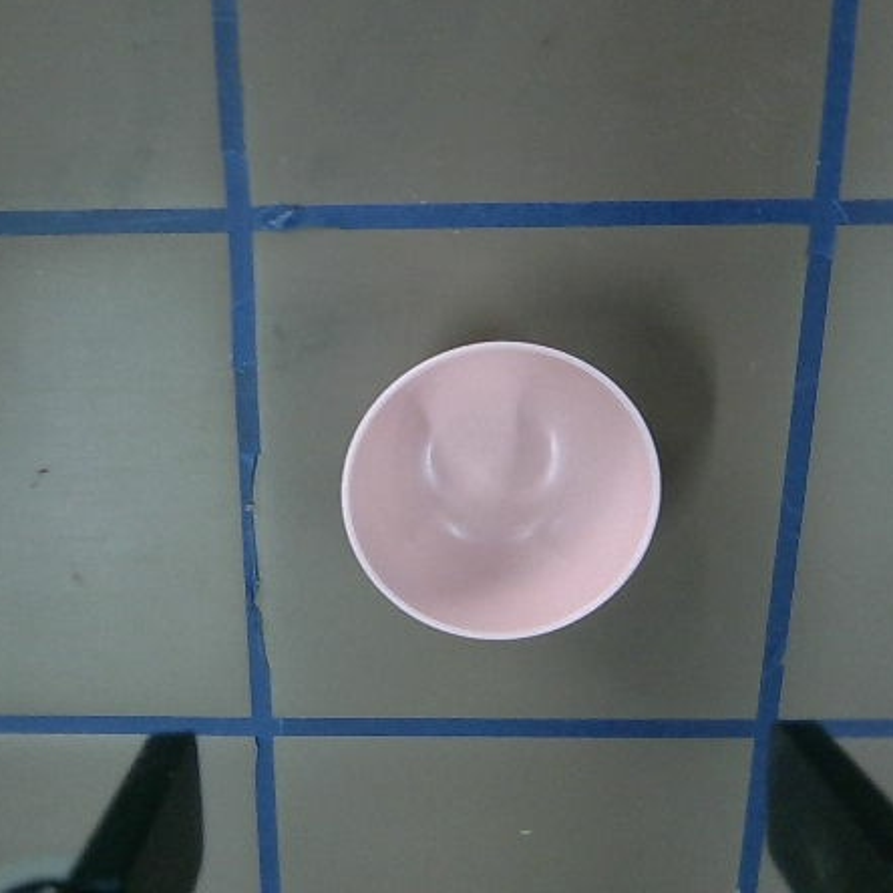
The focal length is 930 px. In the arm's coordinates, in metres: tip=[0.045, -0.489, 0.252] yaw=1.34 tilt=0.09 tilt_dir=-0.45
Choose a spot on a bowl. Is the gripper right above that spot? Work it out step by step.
Bowl: pixel (499, 475)
Where the gripper would land: (452, 439)
Offset right in the picture ≈ 0.019 m
Offset up in the picture ≈ -0.017 m
Picture right, in the arm's axes = (cos(yaw), sin(yaw)) = (cos(1.34), sin(1.34)) = (0.229, 0.973)
Picture up, in the arm's axes = (-sin(yaw), cos(yaw)) = (-0.973, 0.229)
Move = offset right × picture right + offset up × picture up = 0.019 × (0.229, 0.973) + (-0.017) × (-0.973, 0.229) = (0.021, 0.015) m
Goal = tip + move = (0.045, -0.489) + (0.021, 0.015) = (0.066, -0.474) m
Length of the move = √(0.021² + 0.015²) = 0.026 m
Lined up (within 0.02 m)? 0.026 ≥ 0.02, so no
